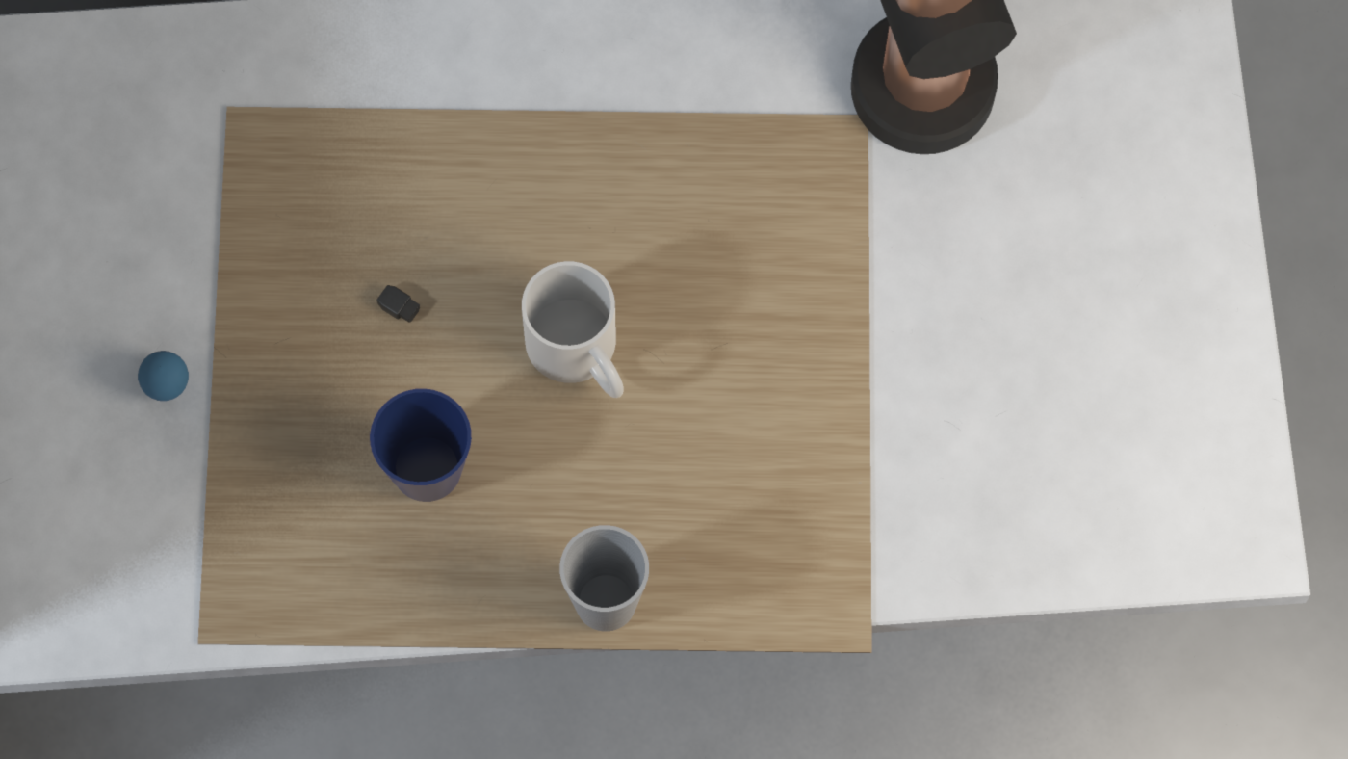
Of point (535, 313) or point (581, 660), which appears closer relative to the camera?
point (535, 313)

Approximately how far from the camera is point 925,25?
2.717 metres

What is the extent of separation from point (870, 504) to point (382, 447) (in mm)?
385

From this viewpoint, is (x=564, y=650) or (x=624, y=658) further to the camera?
(x=624, y=658)

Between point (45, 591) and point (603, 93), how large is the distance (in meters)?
0.602

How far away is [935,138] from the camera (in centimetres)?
289.1

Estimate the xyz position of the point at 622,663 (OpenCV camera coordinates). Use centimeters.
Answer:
(-4.9, 26.8, 340.9)

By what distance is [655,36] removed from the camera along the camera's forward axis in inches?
116.37

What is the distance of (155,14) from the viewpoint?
9.706 ft

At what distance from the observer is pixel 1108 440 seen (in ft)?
9.349

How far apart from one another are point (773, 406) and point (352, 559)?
352 millimetres

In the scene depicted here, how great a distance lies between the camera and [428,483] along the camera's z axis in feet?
9.004

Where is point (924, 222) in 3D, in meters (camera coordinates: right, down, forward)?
(0.202, -0.127, 2.906)

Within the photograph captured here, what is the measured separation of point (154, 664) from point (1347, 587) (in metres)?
1.230

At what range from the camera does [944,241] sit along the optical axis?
2.901 m

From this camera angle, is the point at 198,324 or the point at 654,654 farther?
the point at 654,654

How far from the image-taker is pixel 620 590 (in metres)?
2.801
